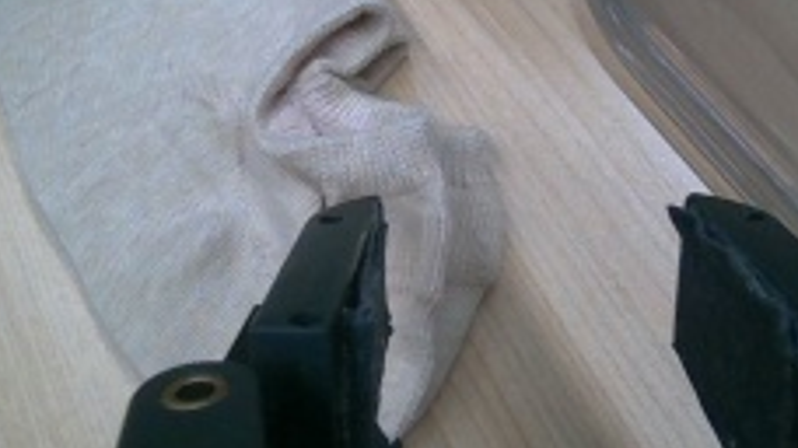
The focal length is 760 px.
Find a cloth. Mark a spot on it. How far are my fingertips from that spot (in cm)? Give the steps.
Where the fingertips would meet: at (528, 247), depth ~ 11.2 cm
Cloth: at (194, 33), depth ~ 17.7 cm
Ahead = object depth - fingertip depth = 17.7 - 11.2 = 6.5 cm
Right of the fingertips ~ -7.3 cm
Down from the fingertips ~ -4.6 cm
Straight-line distance = sqrt(ahead**2 + right**2 + down**2) = sqrt(6.5**2 + (-7.3)**2 + (-4.6)**2) = 10.8 cm
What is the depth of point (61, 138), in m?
0.17
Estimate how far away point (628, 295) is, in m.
0.15
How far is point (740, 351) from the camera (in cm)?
8.2
